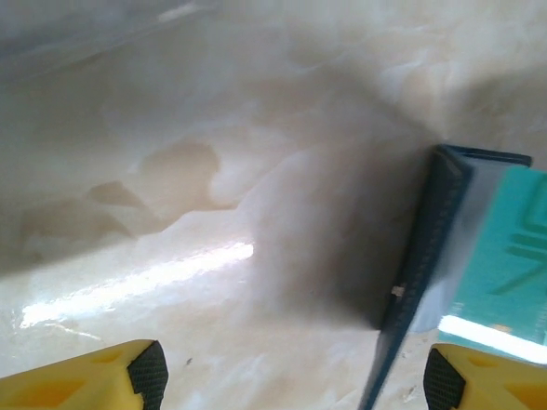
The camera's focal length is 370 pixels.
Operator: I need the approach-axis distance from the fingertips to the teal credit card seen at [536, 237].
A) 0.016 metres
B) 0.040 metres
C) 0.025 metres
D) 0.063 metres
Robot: D)
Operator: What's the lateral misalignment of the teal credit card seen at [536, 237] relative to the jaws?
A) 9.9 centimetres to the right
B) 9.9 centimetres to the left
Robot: A)
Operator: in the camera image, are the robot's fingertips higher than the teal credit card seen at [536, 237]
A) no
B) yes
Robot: A)
